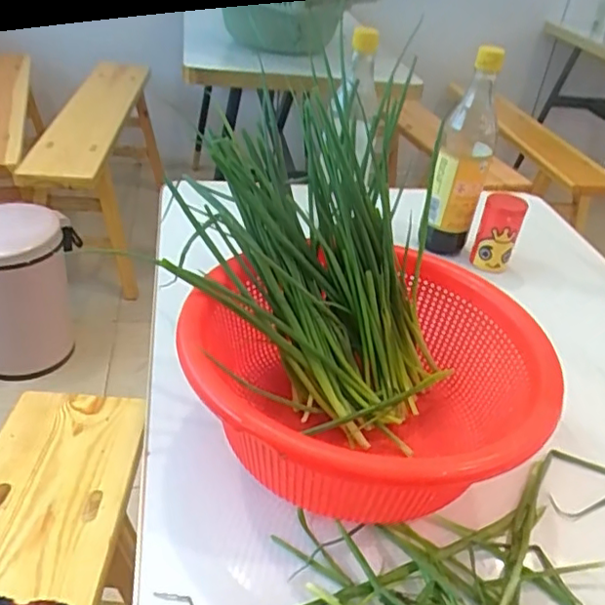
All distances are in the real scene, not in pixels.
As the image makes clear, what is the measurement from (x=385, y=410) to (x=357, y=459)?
0.508 feet

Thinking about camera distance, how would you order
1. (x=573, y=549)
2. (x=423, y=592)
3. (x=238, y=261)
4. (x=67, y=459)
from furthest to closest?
(x=67, y=459)
(x=238, y=261)
(x=573, y=549)
(x=423, y=592)

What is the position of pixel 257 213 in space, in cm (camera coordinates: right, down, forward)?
(-3.9, -7.7, 52.4)

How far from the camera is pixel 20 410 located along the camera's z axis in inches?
34.49

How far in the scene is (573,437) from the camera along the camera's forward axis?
0.536 m

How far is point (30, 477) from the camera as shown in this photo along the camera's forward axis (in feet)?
2.554

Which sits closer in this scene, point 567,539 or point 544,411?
point 544,411

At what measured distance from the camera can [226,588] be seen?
400 mm

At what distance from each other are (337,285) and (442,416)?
0.497 ft

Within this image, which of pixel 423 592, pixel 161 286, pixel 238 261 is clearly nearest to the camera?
pixel 423 592

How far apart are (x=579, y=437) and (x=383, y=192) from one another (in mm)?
278

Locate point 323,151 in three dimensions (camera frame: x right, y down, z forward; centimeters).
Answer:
(2.1, -14.7, 59.6)

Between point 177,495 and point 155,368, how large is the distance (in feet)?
0.439

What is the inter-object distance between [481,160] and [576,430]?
35.8 centimetres

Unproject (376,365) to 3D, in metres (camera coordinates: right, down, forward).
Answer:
(0.064, 0.055, 0.530)

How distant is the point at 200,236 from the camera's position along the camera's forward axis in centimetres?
55.8

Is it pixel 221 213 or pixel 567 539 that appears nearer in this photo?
pixel 567 539

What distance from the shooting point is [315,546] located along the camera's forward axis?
0.424 meters

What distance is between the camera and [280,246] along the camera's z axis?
52.7 cm

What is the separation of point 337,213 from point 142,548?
1.079 feet

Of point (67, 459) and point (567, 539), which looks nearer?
point (567, 539)

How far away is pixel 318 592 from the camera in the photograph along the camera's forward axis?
1.271 feet

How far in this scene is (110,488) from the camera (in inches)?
30.03
